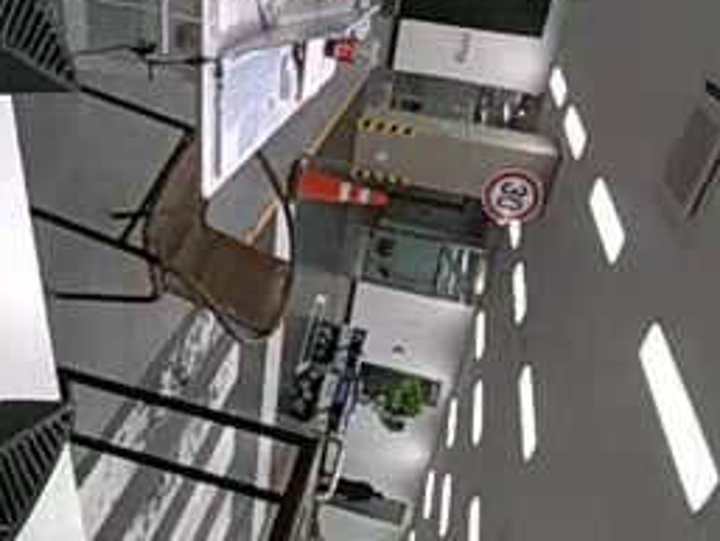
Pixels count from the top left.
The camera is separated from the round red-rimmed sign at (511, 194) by 491 cm.
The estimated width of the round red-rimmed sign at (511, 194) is 46 cm.
